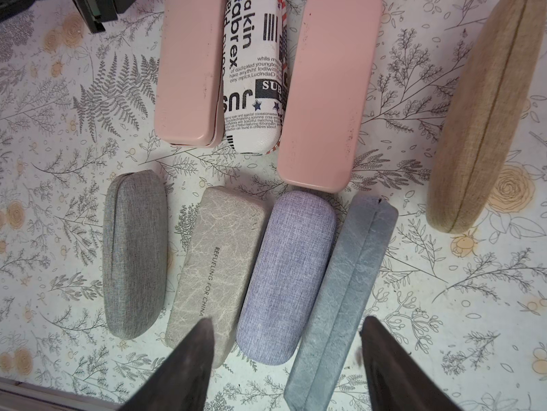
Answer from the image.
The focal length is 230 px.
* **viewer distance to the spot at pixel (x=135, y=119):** 0.279m
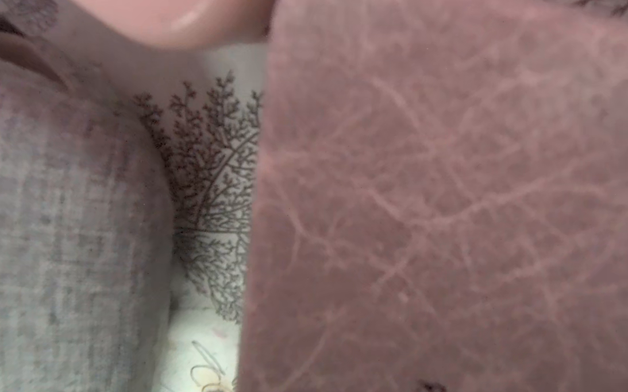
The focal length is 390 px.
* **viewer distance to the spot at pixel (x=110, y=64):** 0.097m
